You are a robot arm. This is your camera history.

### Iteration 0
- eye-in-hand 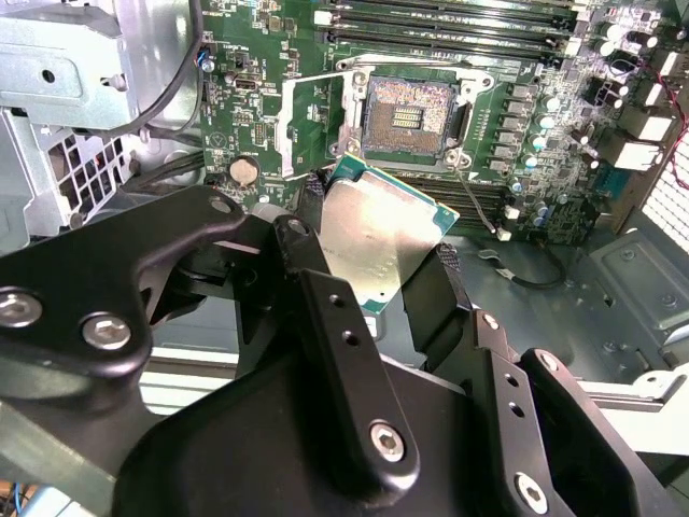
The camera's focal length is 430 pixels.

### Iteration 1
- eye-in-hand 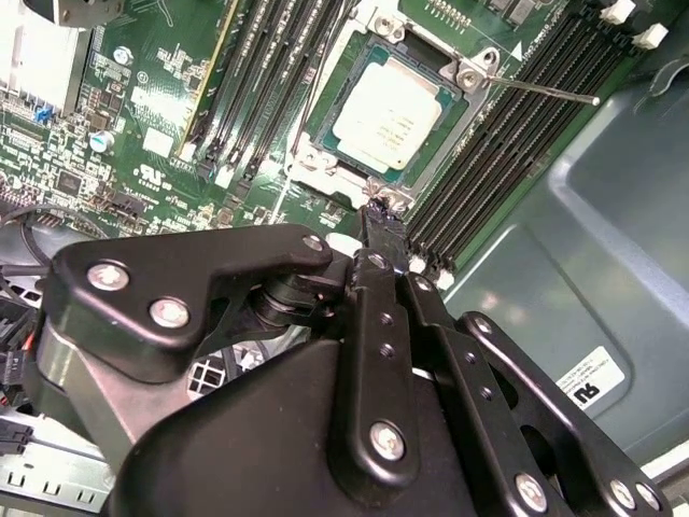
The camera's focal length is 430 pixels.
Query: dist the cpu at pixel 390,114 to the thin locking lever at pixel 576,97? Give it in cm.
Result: approximately 8.4 cm
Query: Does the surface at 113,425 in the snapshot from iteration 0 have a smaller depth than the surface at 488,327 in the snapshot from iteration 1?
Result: yes
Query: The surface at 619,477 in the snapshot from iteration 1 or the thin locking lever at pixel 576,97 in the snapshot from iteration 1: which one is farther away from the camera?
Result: the thin locking lever at pixel 576,97 in the snapshot from iteration 1
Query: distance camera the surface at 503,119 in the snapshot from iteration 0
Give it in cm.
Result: approximately 28.6 cm
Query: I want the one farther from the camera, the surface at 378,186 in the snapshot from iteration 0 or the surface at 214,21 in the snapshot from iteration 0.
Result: the surface at 214,21 in the snapshot from iteration 0
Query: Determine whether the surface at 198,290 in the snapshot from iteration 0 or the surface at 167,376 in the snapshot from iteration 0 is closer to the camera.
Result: the surface at 198,290 in the snapshot from iteration 0
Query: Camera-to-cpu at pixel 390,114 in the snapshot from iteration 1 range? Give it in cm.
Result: approximately 20.3 cm
